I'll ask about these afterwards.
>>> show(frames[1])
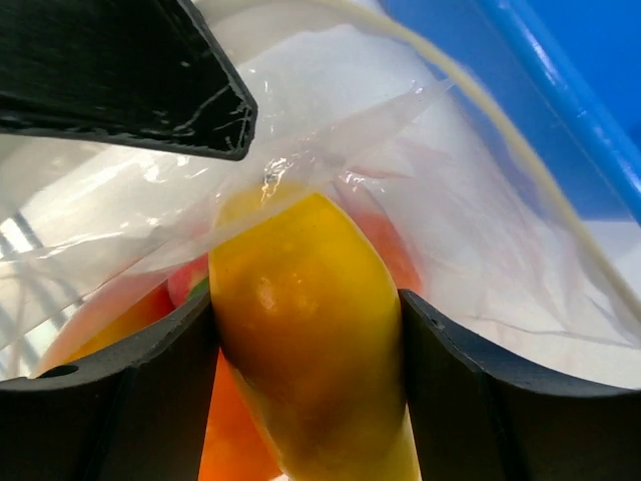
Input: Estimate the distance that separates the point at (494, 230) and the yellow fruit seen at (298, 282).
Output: about 23.0 centimetres
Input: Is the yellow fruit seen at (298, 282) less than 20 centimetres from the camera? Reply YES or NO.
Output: YES
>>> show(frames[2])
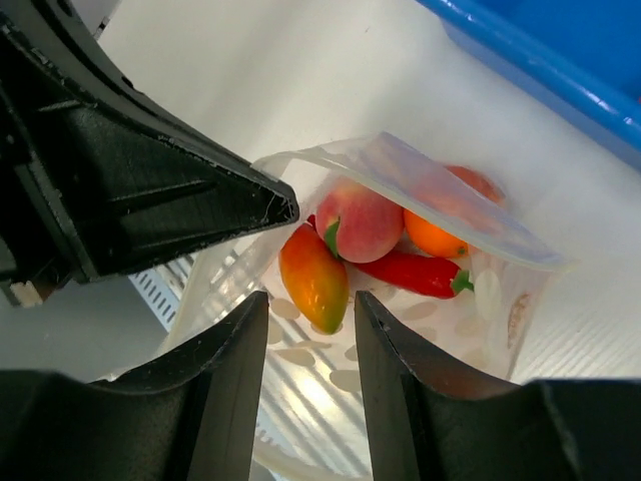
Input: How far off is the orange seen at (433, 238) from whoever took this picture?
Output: about 30.8 centimetres
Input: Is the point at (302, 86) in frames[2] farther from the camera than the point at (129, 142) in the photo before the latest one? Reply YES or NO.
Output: YES
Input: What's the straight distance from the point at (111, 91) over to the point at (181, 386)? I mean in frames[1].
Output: about 7.0 centimetres
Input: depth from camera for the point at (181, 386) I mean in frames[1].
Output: about 9.8 centimetres
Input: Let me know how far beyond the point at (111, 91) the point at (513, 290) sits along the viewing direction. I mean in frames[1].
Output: about 22.8 centimetres
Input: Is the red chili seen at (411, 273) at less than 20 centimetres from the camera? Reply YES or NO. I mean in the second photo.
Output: NO
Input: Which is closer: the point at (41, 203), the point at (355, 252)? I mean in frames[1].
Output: the point at (355, 252)
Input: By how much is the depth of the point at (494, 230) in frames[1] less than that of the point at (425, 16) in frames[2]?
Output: 8.4 centimetres
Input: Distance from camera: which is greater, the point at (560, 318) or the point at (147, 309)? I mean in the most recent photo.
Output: the point at (147, 309)
